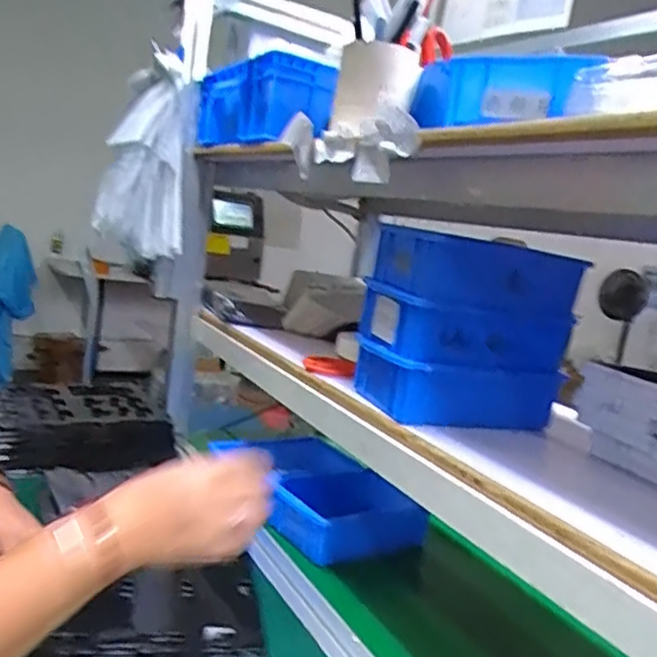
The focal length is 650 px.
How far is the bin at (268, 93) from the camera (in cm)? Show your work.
Edge pixels: (199, 102), (334, 94)
Physical size ≈ 19.3 cm
Size in the image = √((334 - 199)² + (102 - 94)²) = 135 px
Depth = focal length × physical size / size in the image = 650 × 19.3 / 135 = 92.9 cm
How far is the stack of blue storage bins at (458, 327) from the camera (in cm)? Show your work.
Edge pixels: (361, 316), (565, 353)
Physical size ≈ 21.9 cm
Size in the image = √((565 - 361)² + (353 - 316)²) = 207 px
Depth = focal length × physical size / size in the image = 650 × 21.9 / 207 = 68.8 cm
